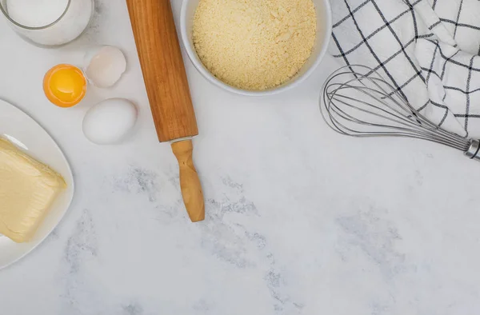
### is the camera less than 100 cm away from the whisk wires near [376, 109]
yes

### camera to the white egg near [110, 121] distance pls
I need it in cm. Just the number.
75.0

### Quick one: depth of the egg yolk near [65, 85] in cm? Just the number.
75.7

